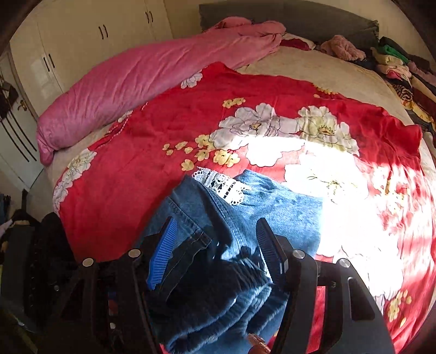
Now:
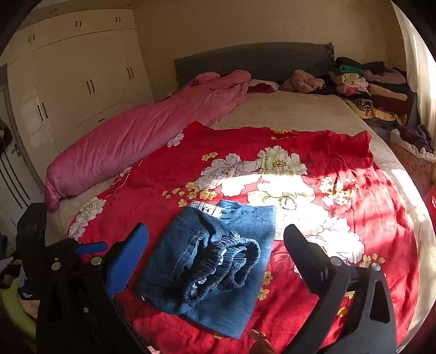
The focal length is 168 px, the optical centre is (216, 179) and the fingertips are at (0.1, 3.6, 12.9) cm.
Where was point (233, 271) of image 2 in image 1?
[247, 318]
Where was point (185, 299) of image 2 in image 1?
[168, 348]
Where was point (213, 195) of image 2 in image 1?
[234, 160]
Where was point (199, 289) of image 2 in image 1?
[189, 340]
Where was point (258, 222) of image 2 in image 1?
[299, 224]
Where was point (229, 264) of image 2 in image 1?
[244, 307]
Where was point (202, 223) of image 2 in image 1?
[210, 213]
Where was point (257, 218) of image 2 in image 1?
[300, 217]
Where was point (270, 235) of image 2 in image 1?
[313, 247]
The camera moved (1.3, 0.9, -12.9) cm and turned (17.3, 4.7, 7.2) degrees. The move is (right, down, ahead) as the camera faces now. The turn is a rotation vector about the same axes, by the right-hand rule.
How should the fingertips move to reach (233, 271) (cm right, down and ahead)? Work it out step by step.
In image 1: (247, 318)
Lens distortion: too large to triangulate
Estimated depth ≈ 19.5 cm
Right of the camera ≈ 2.3 cm
Down from the camera ≈ 12.1 cm
From the fingertips = (right, down, depth) - fingertips = (2.3, 12.1, 19.5) - (0.1, 3.6, 12.9) = (2.2, 8.5, 6.6) cm
Between the fingers? no
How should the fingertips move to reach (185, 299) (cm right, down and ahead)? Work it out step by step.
In image 1: (168, 348)
Lens distortion: too large to triangulate
Estimated depth ≈ 16.0 cm
Right of the camera ≈ -3.7 cm
Down from the camera ≈ 14.3 cm
From the fingertips = (right, down, depth) - fingertips = (-3.7, 14.3, 16.0) - (0.1, 3.6, 12.9) = (-3.8, 10.7, 3.1) cm
Between the fingers? no
